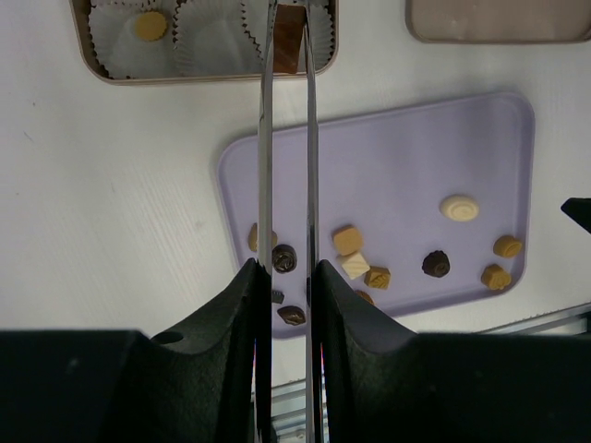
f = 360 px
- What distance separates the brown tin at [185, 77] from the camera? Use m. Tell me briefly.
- 0.264 meters.
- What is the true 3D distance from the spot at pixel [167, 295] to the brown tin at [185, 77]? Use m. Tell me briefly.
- Just about 0.224 meters.
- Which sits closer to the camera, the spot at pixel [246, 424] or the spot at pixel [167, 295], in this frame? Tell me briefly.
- The spot at pixel [246, 424] sits closer.
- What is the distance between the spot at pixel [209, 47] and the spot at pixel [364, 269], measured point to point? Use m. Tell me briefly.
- My estimate is 0.253 meters.
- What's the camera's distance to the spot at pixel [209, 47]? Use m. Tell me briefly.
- About 0.301 meters.
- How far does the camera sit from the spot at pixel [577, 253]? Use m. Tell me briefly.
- I'd say 0.412 meters.
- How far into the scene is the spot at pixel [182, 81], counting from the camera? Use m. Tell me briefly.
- Roughly 0.268 meters from the viewpoint.
